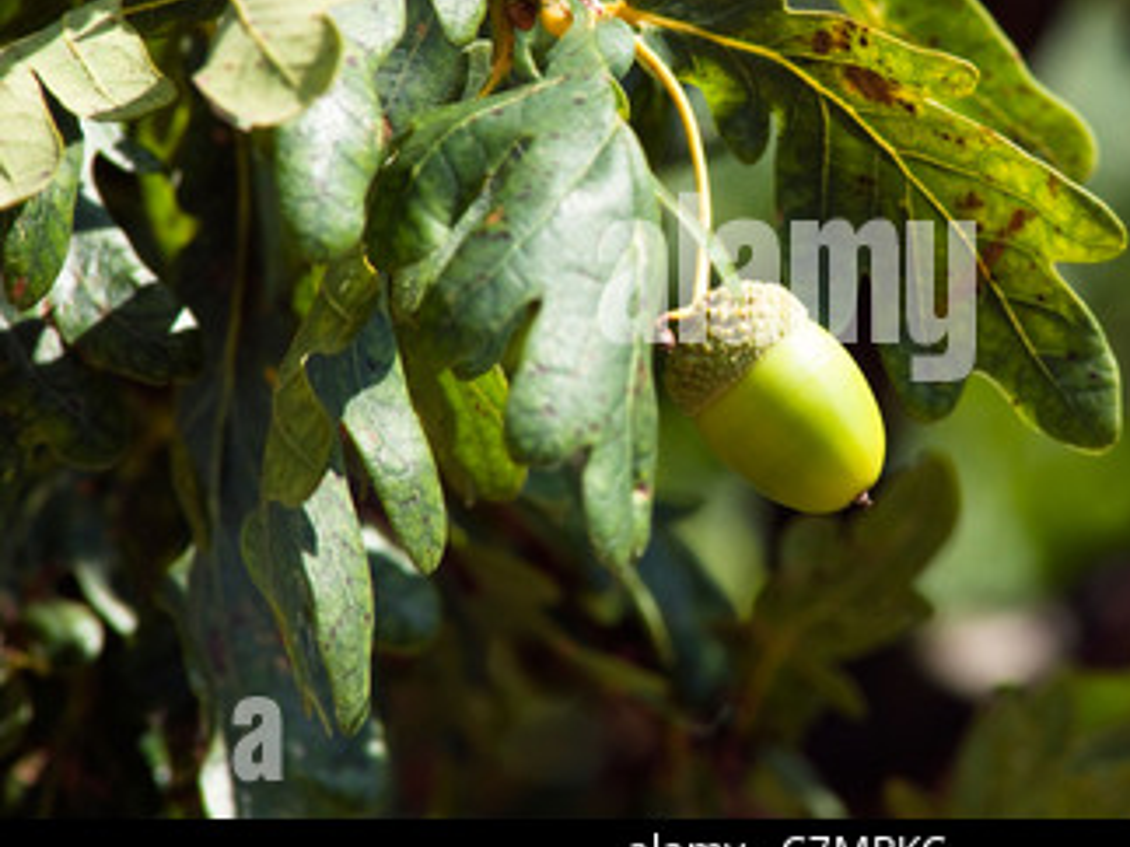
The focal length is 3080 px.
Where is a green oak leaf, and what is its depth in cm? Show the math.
Location: (537, 274)
Opposite edges: (488, 99), (613, 561)
Size in pixels = √((613 - 488)² + (561 - 99)²) = 479 px
Real size ≈ 4.6 cm
Depth = focal length · real size / size in pixels = 3080 · 4.6 / 479 = 29.6 cm
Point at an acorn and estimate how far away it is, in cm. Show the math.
Location: (778, 397)
Opposite edges: (697, 306), (862, 498)
Size in pixels = √((862 - 697)² + (498 - 306)²) = 253 px
Real size ≈ 2.7 cm
Depth = focal length · real size / size in pixels = 3080 · 2.7 / 253 = 32.9 cm
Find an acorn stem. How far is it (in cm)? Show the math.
Location: (697, 166)
Opposite edges: (638, 36), (701, 302)
Size in pixels = √((701 - 638)² + (302 - 36)²) = 273 px
Real size ≈ 2.8 cm
Depth = focal length · real size / size in pixels = 3080 · 2.8 / 273 = 31.6 cm
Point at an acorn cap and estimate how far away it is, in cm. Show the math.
Location: (729, 337)
Opposite edges: (669, 393), (785, 288)
Size in pixels = √((785 - 669)² + (393 - 288)²) = 156 px
Real size ≈ 1.6 cm
Depth = focal length · real size / size in pixels = 3080 · 1.6 / 156 = 31.6 cm
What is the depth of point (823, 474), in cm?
32.5
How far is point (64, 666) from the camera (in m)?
0.384
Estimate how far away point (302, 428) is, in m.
0.309
